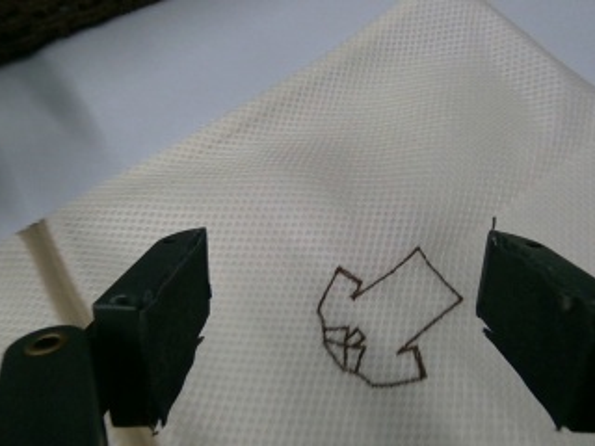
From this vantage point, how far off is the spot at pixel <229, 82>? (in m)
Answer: 0.268 m
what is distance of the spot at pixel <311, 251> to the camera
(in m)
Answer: 0.203 m
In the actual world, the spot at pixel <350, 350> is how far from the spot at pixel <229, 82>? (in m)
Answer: 0.186 m
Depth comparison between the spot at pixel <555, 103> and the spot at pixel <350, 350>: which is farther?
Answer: the spot at pixel <555, 103>
